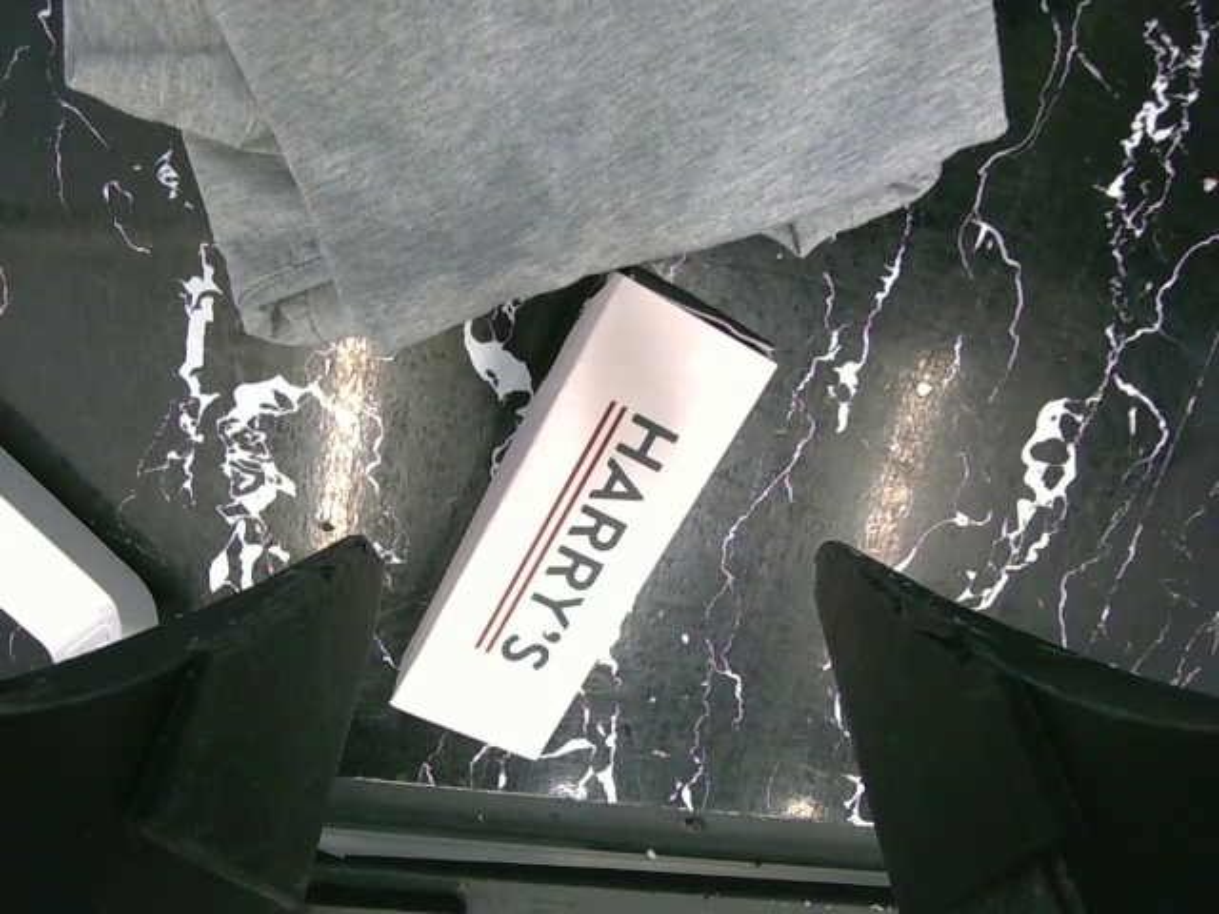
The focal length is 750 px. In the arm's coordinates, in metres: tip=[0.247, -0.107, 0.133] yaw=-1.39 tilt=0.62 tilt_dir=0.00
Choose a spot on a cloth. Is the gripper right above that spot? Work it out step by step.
Cloth: pixel (412, 166)
Where the gripper would land: (571, 454)
Offset right in the image ≈ -0.045 m
Offset up in the image ≈ 0.086 m
Image right, in the arm's axes = (cos(yaw), sin(yaw)) = (cos(-1.39), sin(-1.39)) = (0.180, -0.984)
Image up, in the arm's axes = (-sin(yaw), cos(yaw)) = (0.984, 0.180)
Move = offset right · image right + offset up · image up = -0.045 · (0.180, -0.984) + 0.086 · (0.984, 0.180) = (0.077, 0.060) m
New position = tip + move = (0.247, -0.107) + (0.077, 0.060) = (0.324, -0.047) m
Distance to move = √(0.077² + 0.060²) = 0.098 m
Lined up (within 0.02 m)? 0.098 ≥ 0.02, so no
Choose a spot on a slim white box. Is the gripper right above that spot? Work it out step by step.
Slim white box: pixel (650, 391)
Where the gripper would land: (571, 454)
Offset right in the image ≈ 0.024 m
Offset up in the image ≈ 0.020 m
Image right, in the arm's axes = (cos(yaw), sin(yaw)) = (cos(-1.39), sin(-1.39)) = (0.180, -0.984)
Image up, in the arm's axes = (-sin(yaw), cos(yaw)) = (0.984, 0.180)
Move = offset right · image right + offset up · image up = 0.024 · (0.180, -0.984) + 0.020 · (0.984, 0.180) = (0.024, -0.020) m
New position = tip + move = (0.247, -0.107) + (0.024, -0.020) = (0.271, -0.127) m
Distance to move = √(0.024² + (-0.020)²) = 0.031 m
Lined up (within 0.02 m)? 0.031 ≥ 0.02, so no
